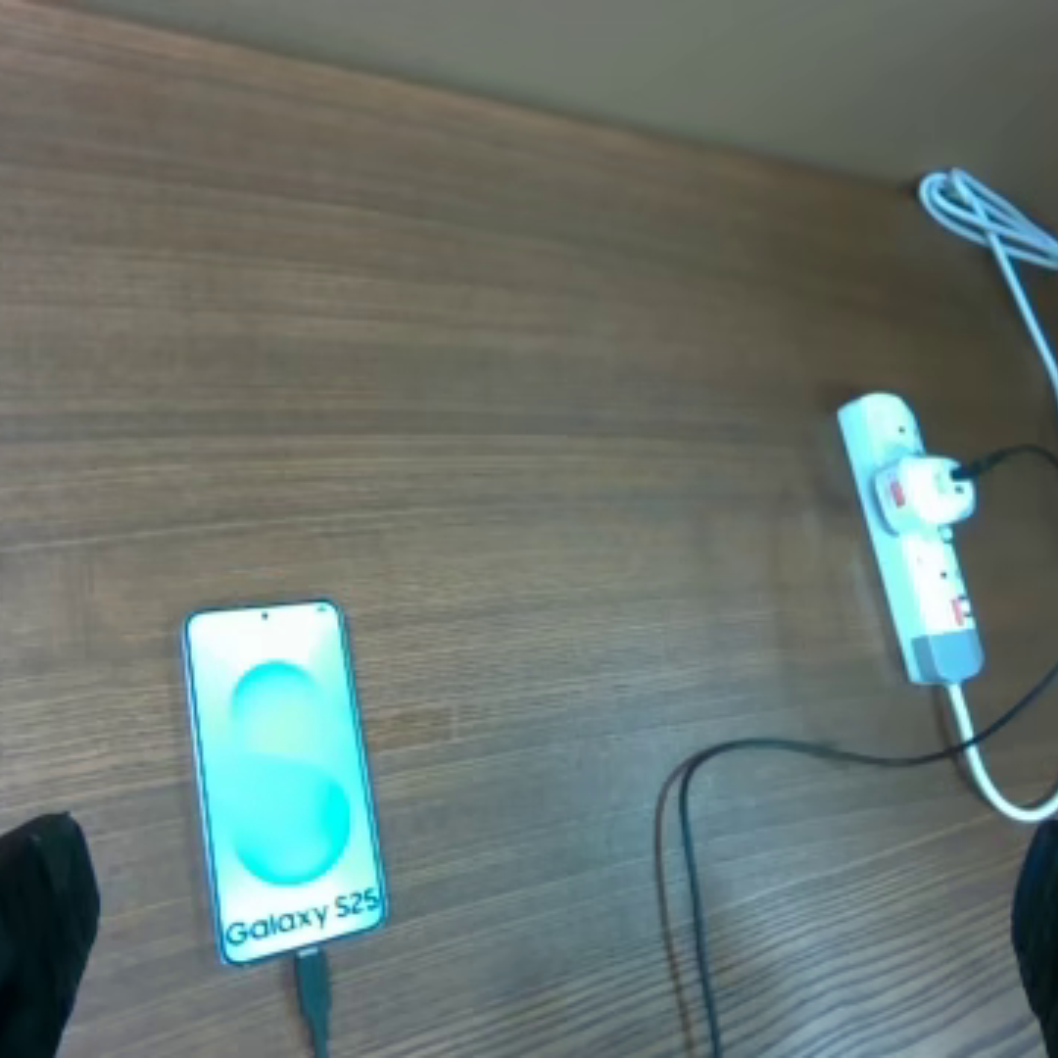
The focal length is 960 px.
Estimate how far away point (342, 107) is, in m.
0.539
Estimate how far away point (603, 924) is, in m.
0.470
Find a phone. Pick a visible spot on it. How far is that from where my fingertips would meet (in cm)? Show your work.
Where the fingertips would meet: at (559, 868), depth ~ 9.5 cm
Phone: at (283, 780), depth ~ 40.4 cm
Forward = object depth - fingertip depth = 40.4 - 9.5 = 30.9 cm
Right of the fingertips ~ -12.1 cm
Down from the fingertips ~ 7.2 cm
Straight-line distance = sqrt(forward**2 + right**2 + down**2) = sqrt(30.9**2 + (-12.1)**2 + 7.2**2) = 34.0 cm
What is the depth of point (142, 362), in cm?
43.5
